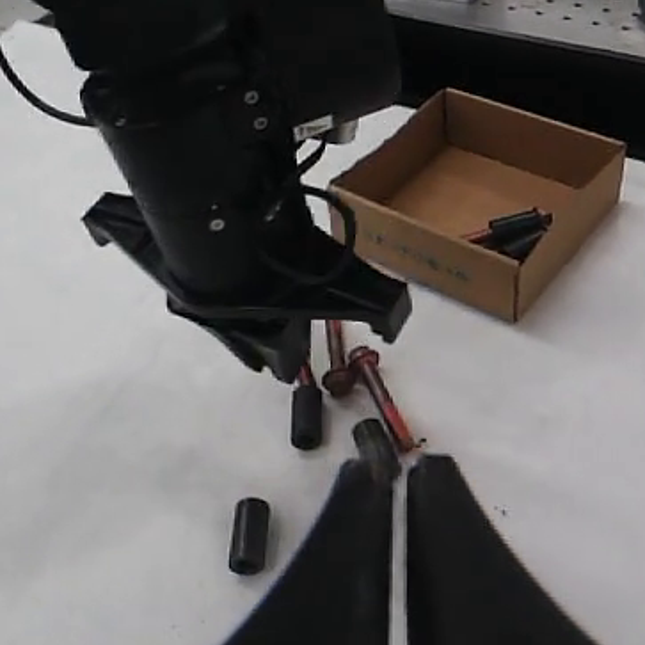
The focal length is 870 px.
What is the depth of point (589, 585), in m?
0.418
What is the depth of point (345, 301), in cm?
36.2
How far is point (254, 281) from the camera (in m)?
0.357
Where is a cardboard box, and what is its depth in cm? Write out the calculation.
Position in the image: (571, 230)
Edge pixels: (372, 152), (585, 241)
Apparent span = √((585 - 372)² + (241 - 152)²) = 231 px
Physical span ≈ 16.0 cm
Depth = focal length × physical span / apparent span = 870 × 16.0 / 231 = 60.3 cm
